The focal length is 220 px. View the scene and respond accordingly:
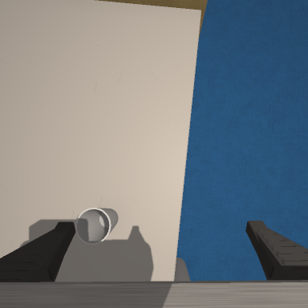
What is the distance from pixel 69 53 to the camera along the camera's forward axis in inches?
23.45

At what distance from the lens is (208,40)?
52.15 inches

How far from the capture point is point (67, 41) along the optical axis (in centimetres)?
60.2

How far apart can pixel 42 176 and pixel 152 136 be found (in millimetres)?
283

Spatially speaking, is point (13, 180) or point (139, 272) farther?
point (13, 180)

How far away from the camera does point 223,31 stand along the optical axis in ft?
4.363

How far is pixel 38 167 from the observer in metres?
0.547

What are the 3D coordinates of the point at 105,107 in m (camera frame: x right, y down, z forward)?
(-0.122, -0.117, 0.565)

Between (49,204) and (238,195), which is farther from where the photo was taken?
(238,195)

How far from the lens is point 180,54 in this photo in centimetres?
58.1

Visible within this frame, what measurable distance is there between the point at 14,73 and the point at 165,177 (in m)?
0.479

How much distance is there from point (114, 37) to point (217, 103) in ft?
2.658

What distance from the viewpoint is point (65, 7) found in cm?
62.0

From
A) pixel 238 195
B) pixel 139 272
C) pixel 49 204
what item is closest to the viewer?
pixel 139 272

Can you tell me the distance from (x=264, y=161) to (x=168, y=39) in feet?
2.921

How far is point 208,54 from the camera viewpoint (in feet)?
4.293

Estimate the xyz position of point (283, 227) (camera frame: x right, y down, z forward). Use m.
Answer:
(0.673, 0.381, 1.127)

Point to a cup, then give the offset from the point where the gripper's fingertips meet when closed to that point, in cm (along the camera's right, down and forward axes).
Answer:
(95, 225), offset (-13.0, 11.7, 37.2)
